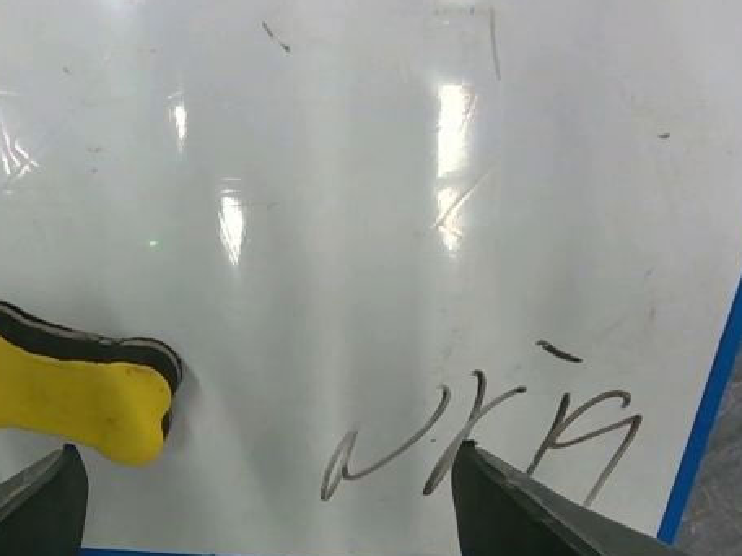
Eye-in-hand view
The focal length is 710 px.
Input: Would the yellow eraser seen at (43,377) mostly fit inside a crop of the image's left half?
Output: yes
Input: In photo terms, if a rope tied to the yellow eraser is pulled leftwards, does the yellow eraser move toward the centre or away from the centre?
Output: away from the centre
